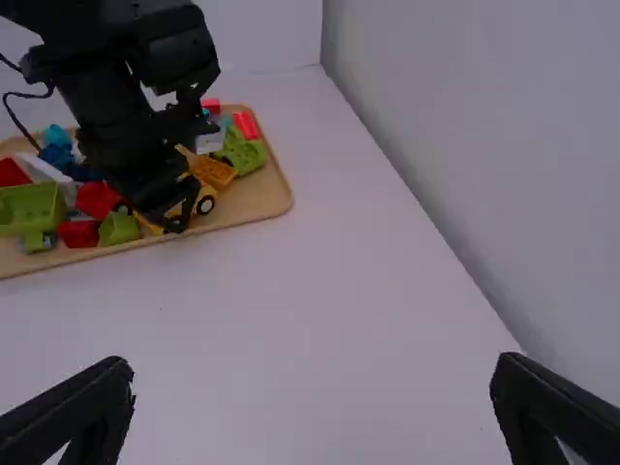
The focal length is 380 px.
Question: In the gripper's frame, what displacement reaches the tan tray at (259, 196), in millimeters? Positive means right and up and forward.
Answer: -74, -103, 420

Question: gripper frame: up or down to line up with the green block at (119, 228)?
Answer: down

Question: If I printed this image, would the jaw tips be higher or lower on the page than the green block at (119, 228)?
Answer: lower

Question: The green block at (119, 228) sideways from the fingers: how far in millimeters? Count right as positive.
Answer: -223

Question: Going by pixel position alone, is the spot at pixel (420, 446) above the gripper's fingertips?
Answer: no

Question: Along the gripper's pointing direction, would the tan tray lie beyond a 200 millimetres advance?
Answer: yes

